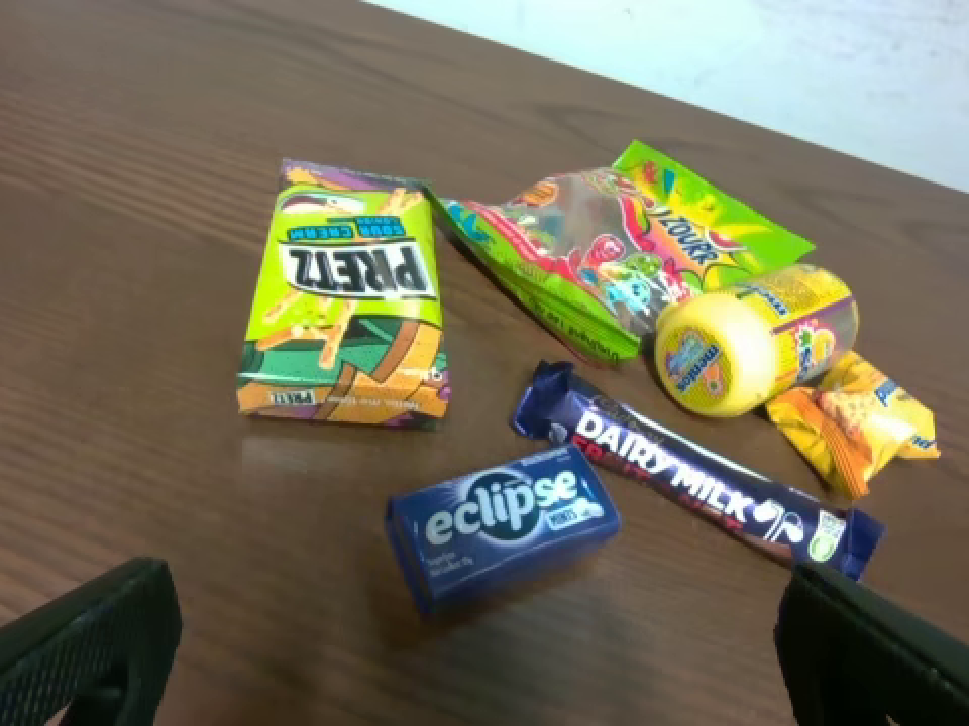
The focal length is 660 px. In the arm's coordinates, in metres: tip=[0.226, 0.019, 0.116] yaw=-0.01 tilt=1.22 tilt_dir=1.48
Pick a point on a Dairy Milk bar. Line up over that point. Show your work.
Dairy Milk bar: at (691, 480)
Spot straight below the gripper: below the image
Gap right in the image ≈ 0.112 m
Gap up in the image ≈ 0.103 m
Image right, in the arm's axes = (cos(yaw), sin(yaw)) = (cos(-0.01), sin(-0.01)) = (1.000, -0.010)
Image up, in the arm's axes = (-sin(yaw), cos(yaw)) = (0.010, 1.000)
Move = gap right × image right + gap up × image up = 0.112 × (1.000, -0.010) + 0.103 × (0.010, 1.000) = (0.113, 0.102) m
Goal = tip + move = (0.226, 0.019) + (0.113, 0.102) = (0.339, 0.121) m
Length of the move = √(0.113² + 0.102²) = 0.152 m
Lined up before the move (within 0.02 m)? 0.152 ≥ 0.02, so no
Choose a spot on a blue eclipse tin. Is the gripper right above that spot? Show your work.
Blue eclipse tin: at (499, 529)
Spot straight below the gripper: below the image
Gap right in the image ≈ 0.033 m
Gap up in the image ≈ 0.071 m
Image right, in the arm's axes = (cos(yaw), sin(yaw)) = (cos(-0.01), sin(-0.01)) = (1.000, -0.010)
Image up, in the arm's axes = (-sin(yaw), cos(yaw)) = (0.010, 1.000)
Move = gap right × image right + gap up × image up = 0.033 × (1.000, -0.010) + 0.071 × (0.010, 1.000) = (0.034, 0.071) m
Goal = tip + move = (0.226, 0.019) + (0.034, 0.071) = (0.260, 0.090) m
Length of the move = √(0.034² + 0.071²) = 0.079 m
Lined up (within 0.02 m)? 0.079 ≥ 0.02, so no
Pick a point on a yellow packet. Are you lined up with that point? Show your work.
Yellow packet: at (854, 420)
Spot straight below the gripper: below the image
Gap right in the image ≈ 0.186 m
Gap up in the image ≈ 0.132 m
Image right, in the arm's axes = (cos(yaw), sin(yaw)) = (cos(-0.01), sin(-0.01)) = (1.000, -0.010)
Image up, in the arm's axes = (-sin(yaw), cos(yaw)) = (0.010, 1.000)
Move = gap right × image right + gap up × image up = 0.186 × (1.000, -0.010) + 0.132 × (0.010, 1.000) = (0.187, 0.130) m
Goal = tip + move = (0.226, 0.019) + (0.187, 0.130) = (0.413, 0.149) m
Length of the move = √(0.187² + 0.130²) = 0.228 m
Lined up (within 0.02 m)? 0.228 ≥ 0.02, so no
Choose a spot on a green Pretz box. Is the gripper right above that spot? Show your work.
Green Pretz box: at (344, 299)
Spot straight below the gripper: below the image
Gap right in the image ≈ -0.033 m
Gap up in the image ≈ 0.160 m
Image right, in the arm's axes = (cos(yaw), sin(yaw)) = (cos(-0.01), sin(-0.01)) = (1.000, -0.010)
Image up, in the arm's axes = (-sin(yaw), cos(yaw)) = (0.010, 1.000)
Move = gap right × image right + gap up × image up = -0.033 × (1.000, -0.010) + 0.160 × (0.010, 1.000) = (-0.031, 0.160) m
Goal = tip + move = (0.226, 0.019) + (-0.031, 0.160) = (0.195, 0.179) m
Length of the move = √((-0.031)² + 0.160²) = 0.163 m
Lined up (within 0.02 m)? 0.163 ≥ 0.02, so no
